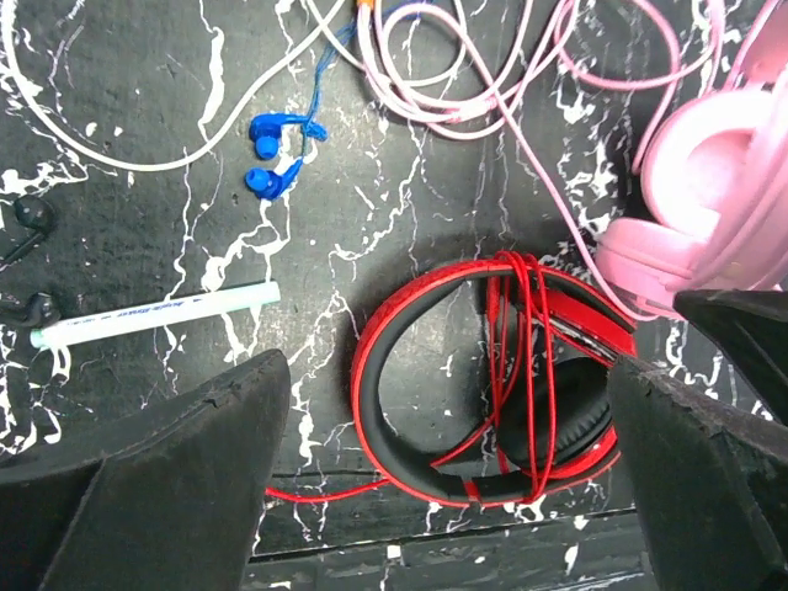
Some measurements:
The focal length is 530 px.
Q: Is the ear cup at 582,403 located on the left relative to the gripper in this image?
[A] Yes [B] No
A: [B]
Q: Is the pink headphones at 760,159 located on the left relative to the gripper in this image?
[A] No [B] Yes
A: [A]
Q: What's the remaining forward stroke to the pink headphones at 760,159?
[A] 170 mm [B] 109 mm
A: [B]
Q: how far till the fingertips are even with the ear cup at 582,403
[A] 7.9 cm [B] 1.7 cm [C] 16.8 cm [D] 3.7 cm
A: [A]
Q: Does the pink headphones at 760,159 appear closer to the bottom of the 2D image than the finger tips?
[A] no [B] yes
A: [A]
